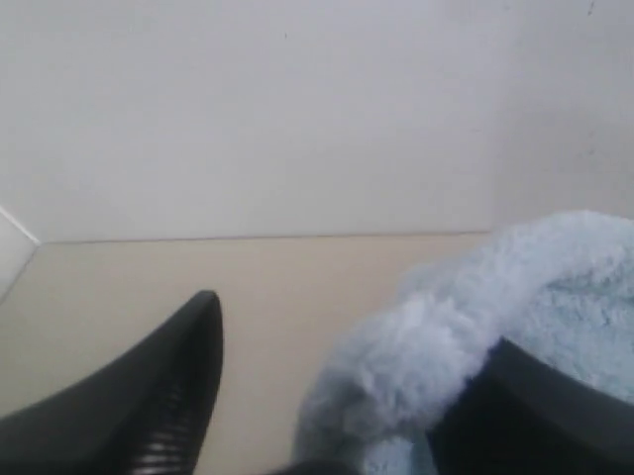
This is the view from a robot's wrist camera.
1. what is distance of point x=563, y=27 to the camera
Roughly 22 cm.
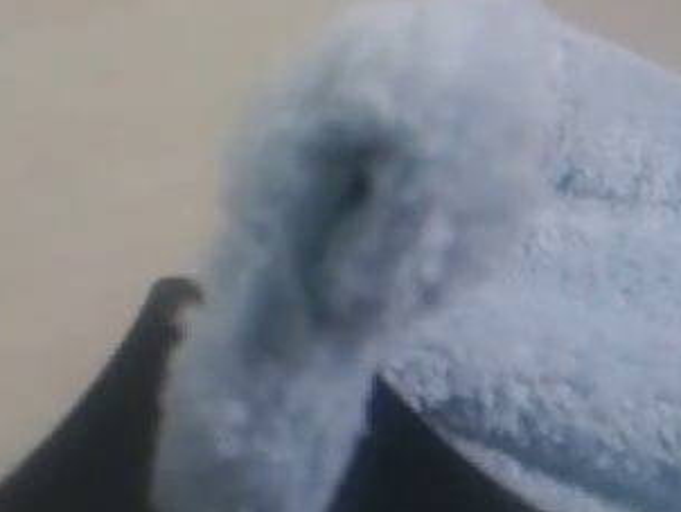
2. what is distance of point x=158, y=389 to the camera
Roughly 9 cm.
